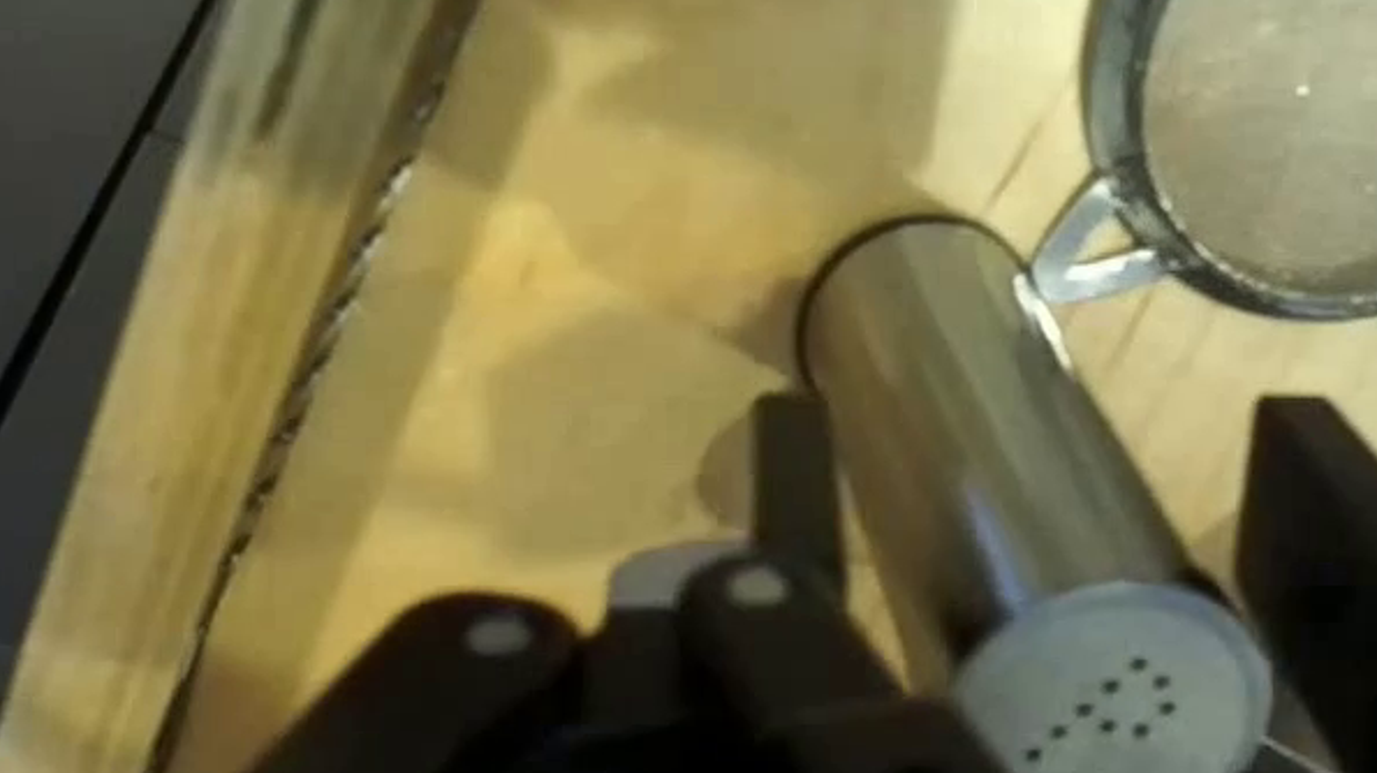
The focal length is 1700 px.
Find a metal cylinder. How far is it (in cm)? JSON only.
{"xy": [1061, 616], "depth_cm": 15.5}
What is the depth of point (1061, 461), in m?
0.17
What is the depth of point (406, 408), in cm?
22.7
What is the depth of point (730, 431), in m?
0.23
